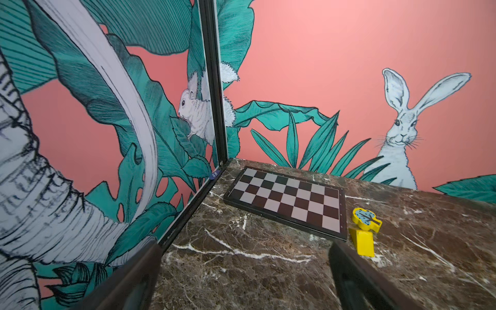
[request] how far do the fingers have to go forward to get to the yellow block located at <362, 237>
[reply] 173 mm
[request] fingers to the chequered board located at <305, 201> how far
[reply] 363 mm
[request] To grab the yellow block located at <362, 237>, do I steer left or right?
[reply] right
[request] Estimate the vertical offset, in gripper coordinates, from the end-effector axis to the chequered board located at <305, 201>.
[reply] down: 204 mm
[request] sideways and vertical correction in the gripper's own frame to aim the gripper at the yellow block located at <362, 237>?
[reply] right: 234 mm / down: 210 mm
